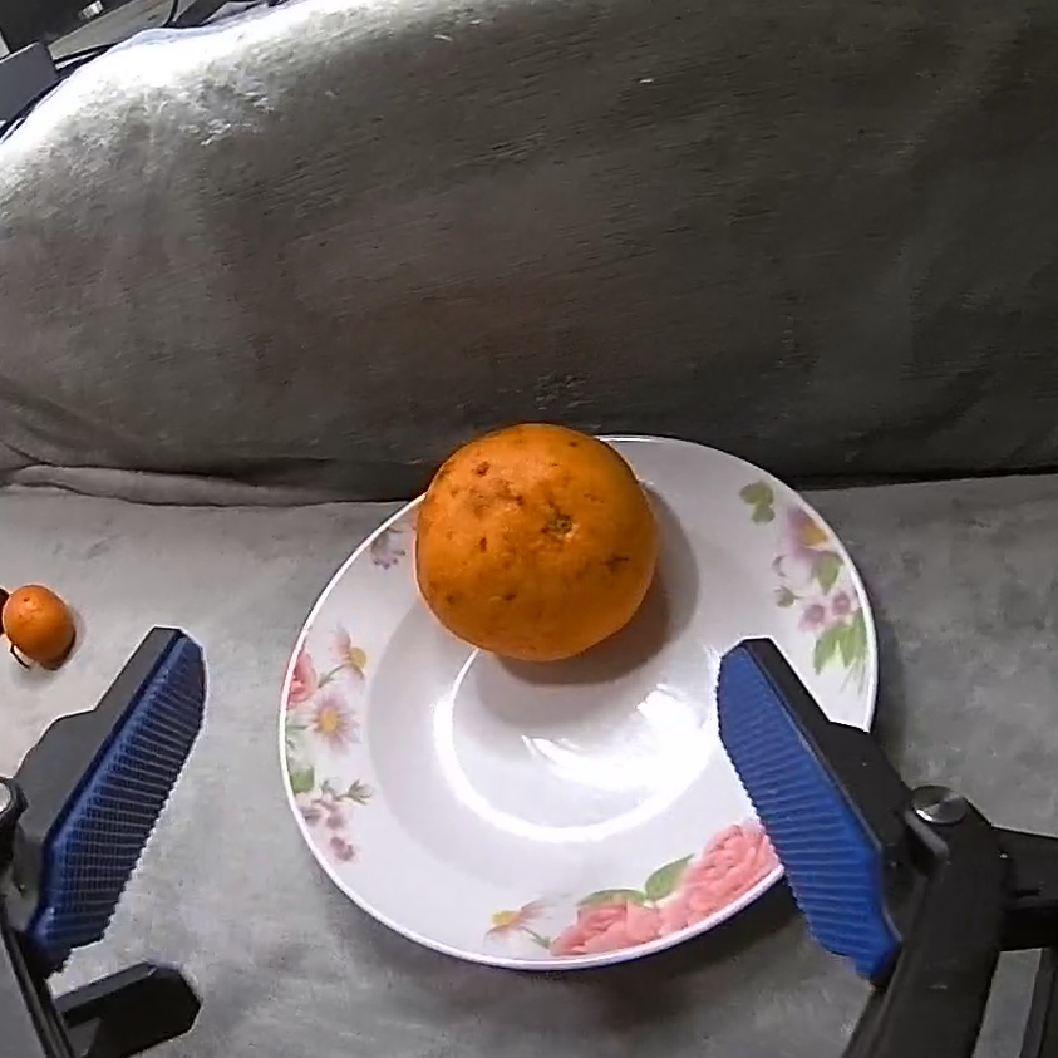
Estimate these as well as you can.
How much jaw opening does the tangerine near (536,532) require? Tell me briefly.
Measured across, the tangerine near (536,532) comes to 7.2 cm.
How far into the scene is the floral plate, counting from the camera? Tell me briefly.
The z-distance from the camera to the floral plate is 21.2 cm.
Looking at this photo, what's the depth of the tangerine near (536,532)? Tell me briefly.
In this image, the depth of the tangerine near (536,532) is roughly 21.2 cm.
